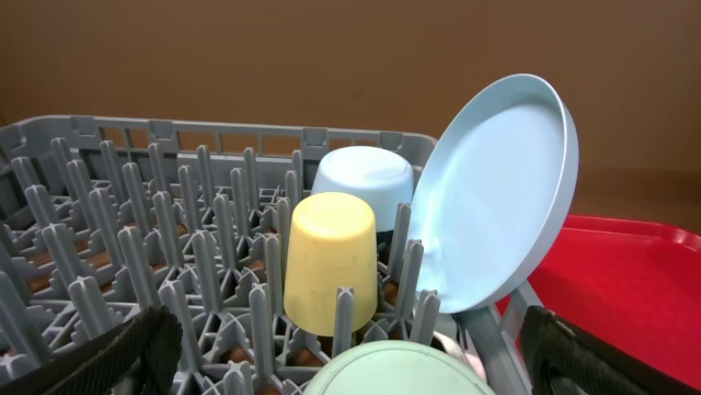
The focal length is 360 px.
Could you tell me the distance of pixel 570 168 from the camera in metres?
0.193

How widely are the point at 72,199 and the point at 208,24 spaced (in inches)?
11.83

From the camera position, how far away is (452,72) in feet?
1.848

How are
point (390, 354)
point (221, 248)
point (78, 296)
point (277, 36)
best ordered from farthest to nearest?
point (277, 36)
point (221, 248)
point (78, 296)
point (390, 354)

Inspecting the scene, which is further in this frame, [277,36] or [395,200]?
[277,36]

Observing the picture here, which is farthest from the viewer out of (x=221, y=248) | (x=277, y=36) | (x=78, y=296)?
(x=277, y=36)

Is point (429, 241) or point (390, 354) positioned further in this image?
point (429, 241)

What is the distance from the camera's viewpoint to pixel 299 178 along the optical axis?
1.466ft

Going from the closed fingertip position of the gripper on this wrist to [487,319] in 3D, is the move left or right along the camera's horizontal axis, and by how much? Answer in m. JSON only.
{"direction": "right", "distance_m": 0.095}

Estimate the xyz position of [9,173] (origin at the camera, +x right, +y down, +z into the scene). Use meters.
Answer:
(-0.371, -0.027, 0.382)

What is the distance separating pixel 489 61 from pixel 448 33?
0.081 metres

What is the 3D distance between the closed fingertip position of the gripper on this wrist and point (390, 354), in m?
0.095

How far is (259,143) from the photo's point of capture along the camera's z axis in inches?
17.61

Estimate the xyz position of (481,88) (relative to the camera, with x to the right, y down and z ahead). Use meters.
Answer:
(0.210, -0.179, 0.576)

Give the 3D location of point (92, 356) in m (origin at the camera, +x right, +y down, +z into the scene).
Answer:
(-0.049, 0.029, 0.066)

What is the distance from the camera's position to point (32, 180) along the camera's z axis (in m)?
0.379

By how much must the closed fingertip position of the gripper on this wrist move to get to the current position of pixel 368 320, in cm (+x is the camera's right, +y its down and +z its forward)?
(1.4, 6.0, 17.8)

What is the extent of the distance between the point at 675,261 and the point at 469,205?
0.298 metres

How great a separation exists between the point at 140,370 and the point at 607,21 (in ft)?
2.291

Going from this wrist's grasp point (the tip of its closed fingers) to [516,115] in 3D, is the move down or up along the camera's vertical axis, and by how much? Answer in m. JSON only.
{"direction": "up", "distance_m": 0.097}

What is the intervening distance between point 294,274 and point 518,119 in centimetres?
20.3

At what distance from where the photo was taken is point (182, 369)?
0.802ft

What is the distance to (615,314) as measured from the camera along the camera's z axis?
327 mm

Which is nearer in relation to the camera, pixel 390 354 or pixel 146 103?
pixel 390 354

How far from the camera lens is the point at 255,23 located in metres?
0.520

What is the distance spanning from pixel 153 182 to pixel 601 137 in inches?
28.47

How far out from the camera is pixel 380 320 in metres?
0.273
